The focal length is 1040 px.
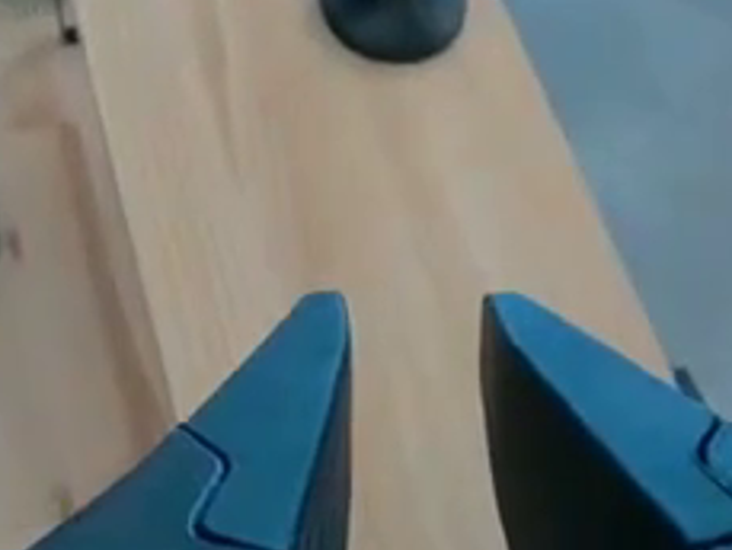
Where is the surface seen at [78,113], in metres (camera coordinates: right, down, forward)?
(-0.169, -0.096, 0.596)

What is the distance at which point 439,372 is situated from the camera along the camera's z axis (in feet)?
1.376

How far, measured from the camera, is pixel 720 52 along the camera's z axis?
1793 mm

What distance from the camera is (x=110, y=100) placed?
43.9cm

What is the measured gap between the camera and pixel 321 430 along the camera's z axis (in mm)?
75

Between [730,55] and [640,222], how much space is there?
0.406 metres

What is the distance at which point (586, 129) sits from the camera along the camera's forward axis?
167.8 centimetres

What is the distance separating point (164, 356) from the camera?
40.3 centimetres

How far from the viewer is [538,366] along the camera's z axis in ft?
0.289

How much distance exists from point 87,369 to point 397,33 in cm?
23.9

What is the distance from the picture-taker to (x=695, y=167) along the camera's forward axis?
1.686m

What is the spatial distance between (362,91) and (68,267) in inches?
8.04

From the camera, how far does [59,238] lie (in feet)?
1.857

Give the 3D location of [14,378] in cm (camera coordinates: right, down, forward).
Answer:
(-18.1, 5.2, 53.3)

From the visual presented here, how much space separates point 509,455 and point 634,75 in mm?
1741

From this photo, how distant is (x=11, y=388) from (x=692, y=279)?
1.269 m

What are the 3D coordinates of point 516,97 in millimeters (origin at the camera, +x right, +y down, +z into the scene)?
(69, -83, 475)
